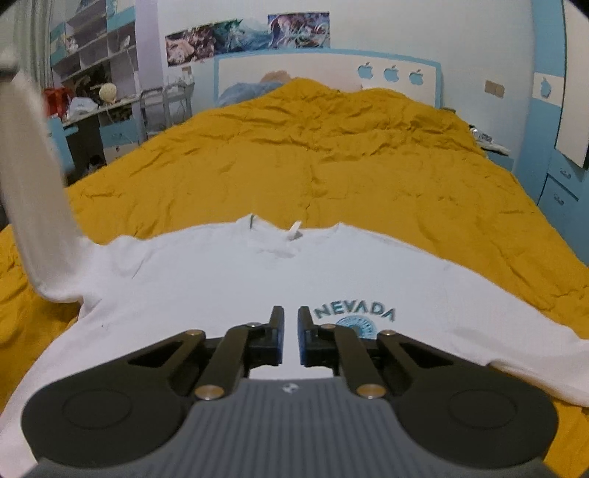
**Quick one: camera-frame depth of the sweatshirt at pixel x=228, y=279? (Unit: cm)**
36.4 cm

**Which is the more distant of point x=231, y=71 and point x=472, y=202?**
point x=231, y=71

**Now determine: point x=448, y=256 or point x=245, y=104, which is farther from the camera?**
point x=245, y=104

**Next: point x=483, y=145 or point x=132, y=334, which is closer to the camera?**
point x=132, y=334

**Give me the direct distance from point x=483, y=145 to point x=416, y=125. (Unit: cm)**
55.7 cm

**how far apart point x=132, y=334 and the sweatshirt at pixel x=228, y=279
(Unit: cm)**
15.0 cm

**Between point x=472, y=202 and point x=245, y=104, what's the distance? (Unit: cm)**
115.1 cm

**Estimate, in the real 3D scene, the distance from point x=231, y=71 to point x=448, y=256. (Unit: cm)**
190.0 cm

